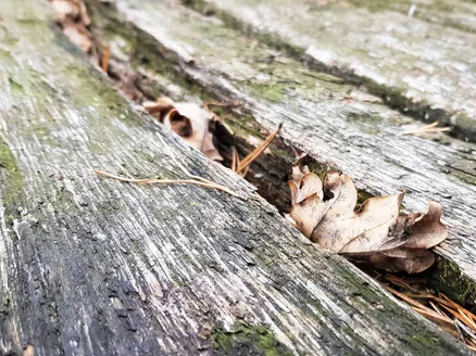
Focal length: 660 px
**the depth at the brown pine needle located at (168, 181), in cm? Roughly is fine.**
Around 25 cm.

